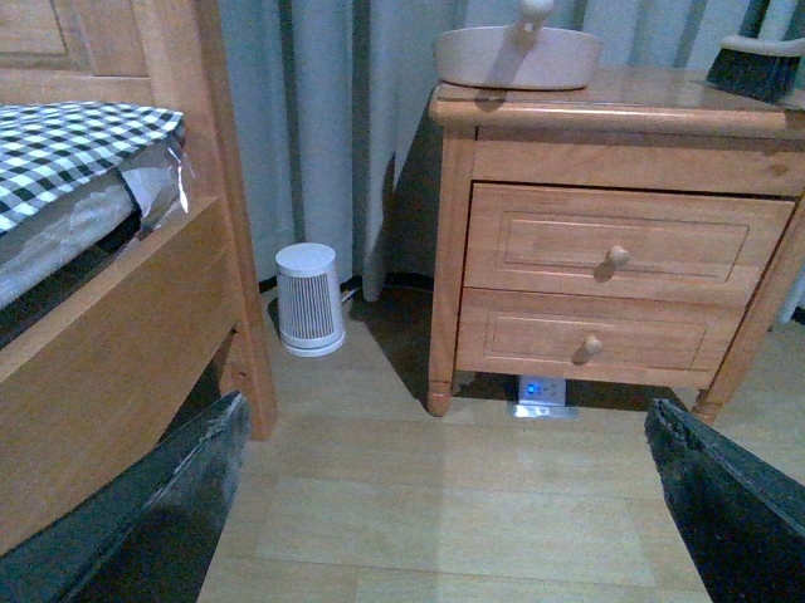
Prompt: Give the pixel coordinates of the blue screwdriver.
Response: blue screwdriver not found

